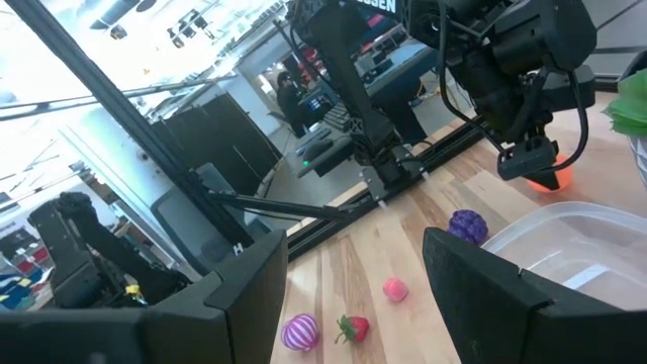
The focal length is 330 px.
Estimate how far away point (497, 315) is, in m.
0.067
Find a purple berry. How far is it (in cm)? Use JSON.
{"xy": [468, 225], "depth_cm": 43.0}
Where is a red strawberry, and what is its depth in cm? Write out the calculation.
Pixel: (354, 325)
Edges: (351, 341), (353, 317)
Size in the image = √((353 - 351)² + (341 - 317)²) = 24 px
Physical size ≈ 3.0 cm
Distance from the camera = focal length · physical size / size in the image = 330 · 3.0 / 24 = 41.2 cm
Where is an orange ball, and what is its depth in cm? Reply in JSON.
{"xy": [564, 180], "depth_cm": 43.0}
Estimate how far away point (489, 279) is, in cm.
6.9
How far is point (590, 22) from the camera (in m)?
0.310
